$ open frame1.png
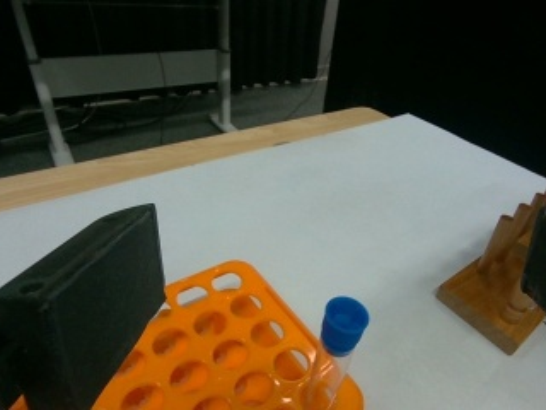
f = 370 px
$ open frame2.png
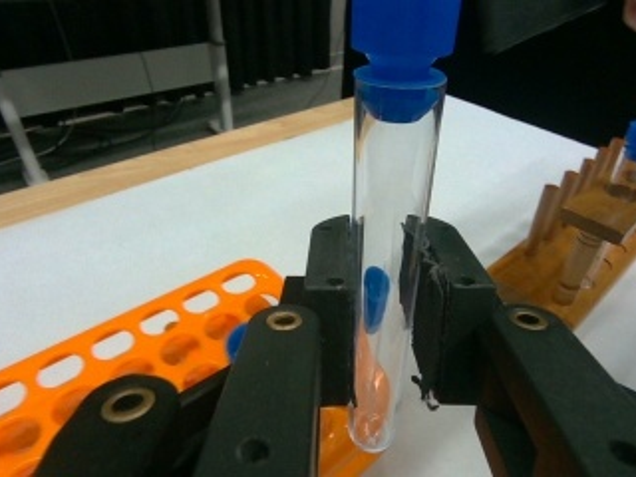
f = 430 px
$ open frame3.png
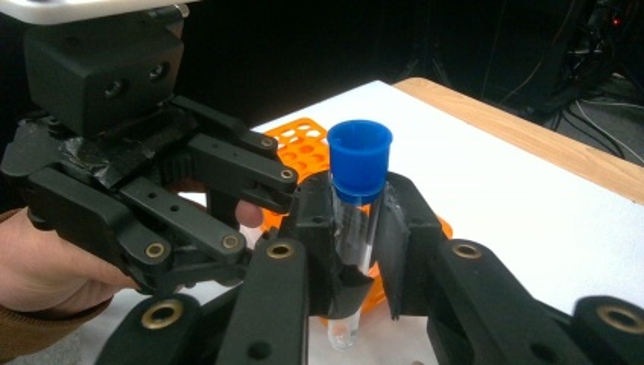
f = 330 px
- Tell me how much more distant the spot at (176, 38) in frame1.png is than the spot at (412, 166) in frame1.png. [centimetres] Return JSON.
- {"answer_cm": 147.9}
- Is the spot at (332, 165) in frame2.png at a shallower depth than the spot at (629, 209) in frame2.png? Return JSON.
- {"answer": false}
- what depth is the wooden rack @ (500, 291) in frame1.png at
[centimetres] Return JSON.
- {"answer_cm": 28.2}
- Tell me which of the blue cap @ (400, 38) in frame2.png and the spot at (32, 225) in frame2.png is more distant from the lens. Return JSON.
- {"answer": "spot at (32, 225) in frame2.png"}
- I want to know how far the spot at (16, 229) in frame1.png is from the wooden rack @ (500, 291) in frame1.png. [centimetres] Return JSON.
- {"answer_cm": 40.5}
